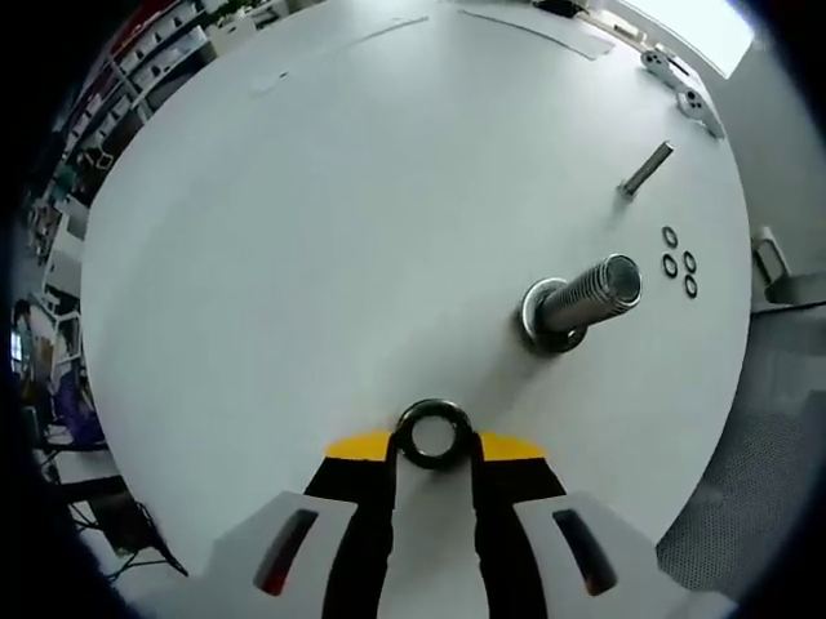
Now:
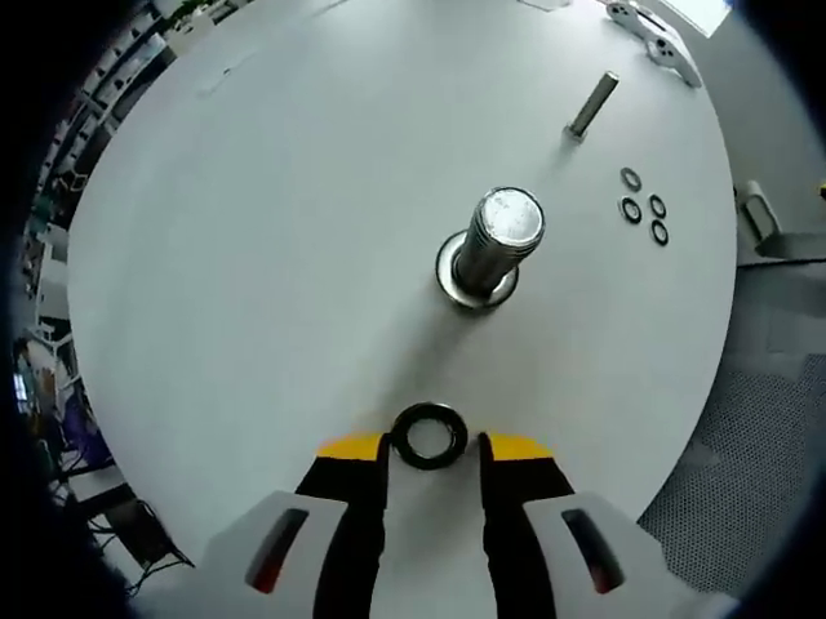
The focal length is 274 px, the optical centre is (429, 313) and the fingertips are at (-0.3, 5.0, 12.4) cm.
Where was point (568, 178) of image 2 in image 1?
[619, 235]
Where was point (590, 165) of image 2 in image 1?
[637, 224]
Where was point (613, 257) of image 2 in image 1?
[654, 308]
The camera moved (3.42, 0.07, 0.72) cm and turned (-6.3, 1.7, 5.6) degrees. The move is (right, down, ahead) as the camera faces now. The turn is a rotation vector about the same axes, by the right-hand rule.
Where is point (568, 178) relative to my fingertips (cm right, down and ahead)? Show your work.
Match in image 1: (619, 235)
Lens distortion: too large to triangulate
Depth ~ 13.5 cm
Right of the camera ~ 8.4 cm
Down from the camera ~ -8.1 cm
From the fingertips = (right, down, depth) - fingertips = (8.4, -8.1, 13.5) - (-0.3, 5.0, 12.4) = (8.7, -13.1, 1.1) cm
Between the fingers? no
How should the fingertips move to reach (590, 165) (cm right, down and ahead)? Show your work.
Match in image 1: (637, 224)
Lens distortion: too large to triangulate
Depth ~ 13.6 cm
Right of the camera ~ 10.4 cm
Down from the camera ~ -9.6 cm
From the fingertips = (right, down, depth) - fingertips = (10.4, -9.6, 13.6) - (-0.3, 5.0, 12.4) = (10.7, -14.6, 1.2) cm
Between the fingers? no
